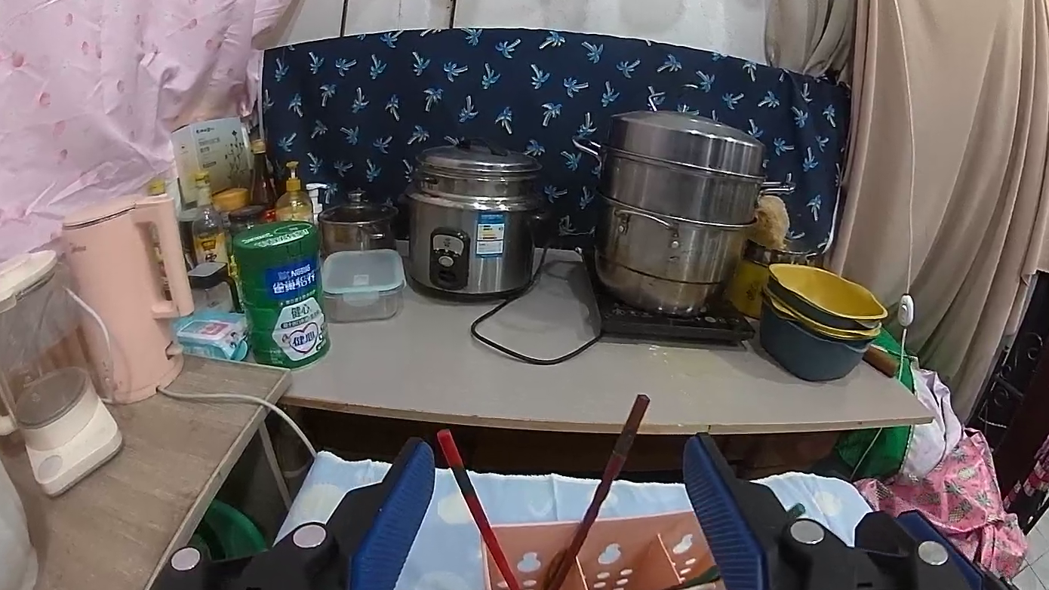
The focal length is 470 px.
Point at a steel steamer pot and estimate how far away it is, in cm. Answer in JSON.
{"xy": [676, 214], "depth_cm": 68.8}
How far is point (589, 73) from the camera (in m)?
0.916
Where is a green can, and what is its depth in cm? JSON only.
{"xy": [284, 297], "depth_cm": 53.9}
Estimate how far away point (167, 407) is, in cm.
42.0
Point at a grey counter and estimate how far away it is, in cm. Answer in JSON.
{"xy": [631, 380], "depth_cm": 67.0}
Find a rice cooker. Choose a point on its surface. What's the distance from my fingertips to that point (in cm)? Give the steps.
Where the fingertips would meet: at (555, 438), depth ≈ 13.1 cm
Rice cooker: at (472, 229), depth ≈ 76.7 cm
Ahead = object depth − fingertip depth = 76.7 − 13.1 = 63.6 cm
Right of the fingertips ≈ -14.0 cm
Down from the fingertips ≈ -18.4 cm
Straight-line distance = √(ahead² + right² + down²) = √(63.6² + (-14.0)² + (-18.4)²) = 67.7 cm
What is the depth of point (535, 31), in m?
0.870
